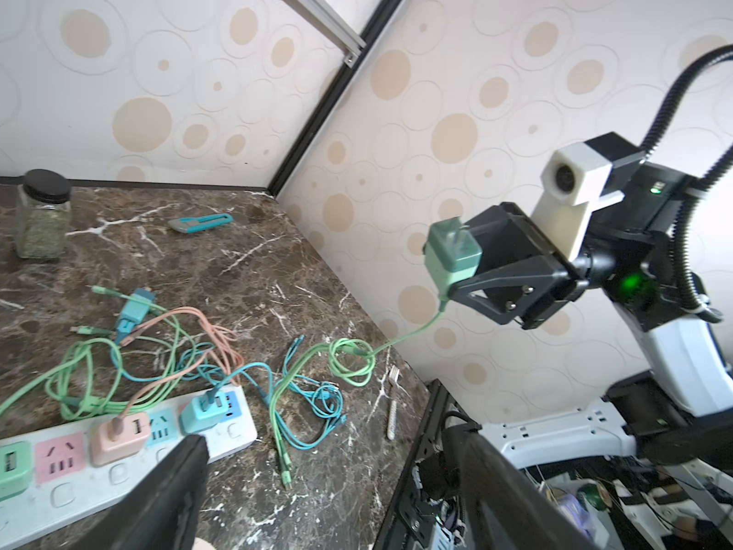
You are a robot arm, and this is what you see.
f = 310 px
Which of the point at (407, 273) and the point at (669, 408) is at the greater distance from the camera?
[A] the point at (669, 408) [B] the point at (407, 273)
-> [B]
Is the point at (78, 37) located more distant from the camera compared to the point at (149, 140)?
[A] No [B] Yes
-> [A]
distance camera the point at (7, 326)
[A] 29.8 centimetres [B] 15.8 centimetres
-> [A]
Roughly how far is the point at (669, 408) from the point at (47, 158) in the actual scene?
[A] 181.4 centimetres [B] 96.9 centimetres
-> [B]
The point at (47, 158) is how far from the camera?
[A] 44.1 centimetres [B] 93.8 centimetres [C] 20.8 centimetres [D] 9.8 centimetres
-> [A]
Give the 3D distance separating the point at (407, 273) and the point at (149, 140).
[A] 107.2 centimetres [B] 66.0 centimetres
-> [B]
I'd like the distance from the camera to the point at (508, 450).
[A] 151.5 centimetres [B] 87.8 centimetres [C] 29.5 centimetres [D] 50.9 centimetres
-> [D]
